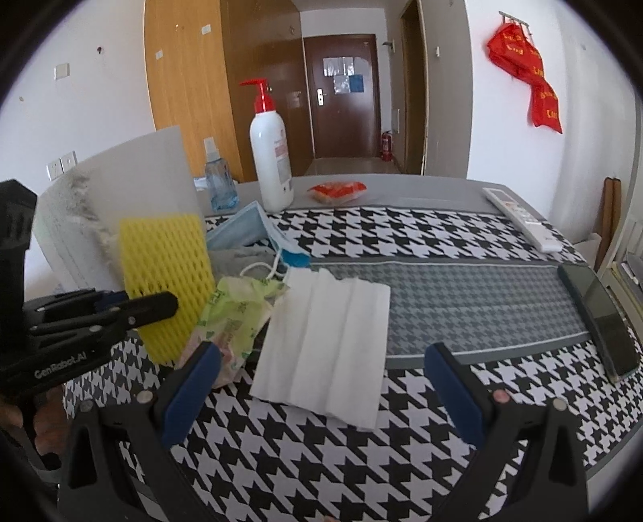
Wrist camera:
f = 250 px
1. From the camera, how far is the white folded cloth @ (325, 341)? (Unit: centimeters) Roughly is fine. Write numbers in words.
sixteen centimetres
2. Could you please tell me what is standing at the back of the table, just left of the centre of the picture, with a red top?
A white pump bottle
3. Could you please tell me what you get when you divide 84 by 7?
Twelve
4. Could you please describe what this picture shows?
A gripper is held open over a table with a black and white houndstooth cloth, on which there are a white folded cloth, a face mask, bottles, a remote control and a phone, with a hallway and a brown door behind.
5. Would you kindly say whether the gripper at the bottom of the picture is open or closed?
The gripper is open.
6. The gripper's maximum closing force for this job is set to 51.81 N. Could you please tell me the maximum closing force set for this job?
The maximum closing force is set to 51.81 N.
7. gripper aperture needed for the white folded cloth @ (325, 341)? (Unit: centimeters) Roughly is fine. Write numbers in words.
eight centimetres
